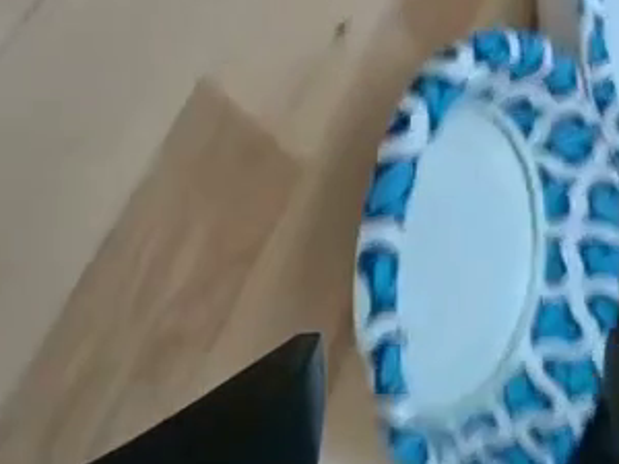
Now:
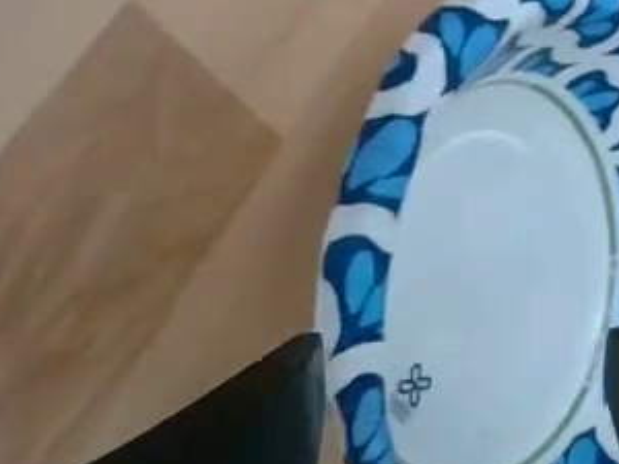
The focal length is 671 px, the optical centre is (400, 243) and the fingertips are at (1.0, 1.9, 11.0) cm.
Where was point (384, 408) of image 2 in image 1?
[400, 358]
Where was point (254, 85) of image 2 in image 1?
[285, 128]
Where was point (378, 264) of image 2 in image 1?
[392, 262]
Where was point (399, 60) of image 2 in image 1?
[397, 118]
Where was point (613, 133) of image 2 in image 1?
[534, 138]
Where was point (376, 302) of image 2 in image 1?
[392, 287]
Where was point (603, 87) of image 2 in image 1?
[528, 110]
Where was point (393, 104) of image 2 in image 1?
[396, 151]
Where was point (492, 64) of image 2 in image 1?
[455, 106]
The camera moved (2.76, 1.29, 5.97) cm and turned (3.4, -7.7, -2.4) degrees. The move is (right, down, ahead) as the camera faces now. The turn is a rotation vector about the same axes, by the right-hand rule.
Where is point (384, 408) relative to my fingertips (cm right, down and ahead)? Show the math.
In image 1: (400, 358)
Lens distortion: small
With the camera's turn undone = (400, 358) rotated by (-3.4, 7.7, 2.4) degrees = (485, 403)
Disparity in x = 485 − 384 = 101 px
Pixels from centre = 485 − 400 = 85 px
Depth = (focal length × move right − pixels from centre × move ahead) ÷ disparity = (671 × 2.76 − 85 × 5.97) ÷ 101 = (1851.96 − 507.45) ÷ 101 = 1344.51 ÷ 101 = 13.3 cm
Right of the camera = (x − centre x) × depth ÷ focal length = (384 − 400) × 13.3 ÷ 671 = -0.3 cm
Down from the camera = (y − centre y) × depth ÷ focal length = (408 − 243) × 13.3 ÷ 671 = 3.3 cm
From the fingertips = (right, down, depth) − fingertips = (-0.3, 3.3, 13.3) − (1.0, 1.9, 11.0) = (-1.3, 1.4, 2.3) cm
If I closed now, would that point be between the fingertips? no
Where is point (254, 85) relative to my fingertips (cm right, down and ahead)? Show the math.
In image 1: (285, 128)
Lens distortion: small
With the camera's turn undone = (285, 128) rotated by (-3.4, 7.7, 2.4) degrees = (381, 167)
Disparity in x = 381 − 254 = 127 px
Pixels from centre = 381 − 400 = -19 px
Depth = (focal length × move right − pixels from centre × move ahead) ÷ disparity = (671 × 2.76 − (-19) × 5.97) ÷ 127 = (1851.96 − (-113.43)) ÷ 127 = 1965.39 ÷ 127 = 15.5 cm
Right of the camera = (x − centre x) × depth ÷ focal length = (254 − 400) × 15.5 ÷ 671 = -3.4 cm
Down from the camera = (y − centre y) × depth ÷ focal length = (85 − 243) × 15.5 ÷ 671 = -3.6 cm
From the fingertips = (right, down, depth) − fingertips = (-3.4, -3.6, 15.5) − (1.0, 1.9, 11.0) = (-4.4, -5.5, 4.5) cm
If I closed now, would that point be between the fingertips? no
